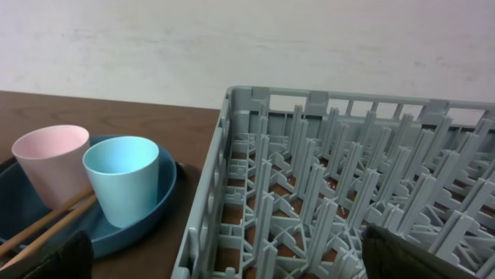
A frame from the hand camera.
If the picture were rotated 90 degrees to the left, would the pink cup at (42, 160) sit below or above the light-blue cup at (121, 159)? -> below
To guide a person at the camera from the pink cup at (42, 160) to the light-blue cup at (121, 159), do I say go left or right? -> right
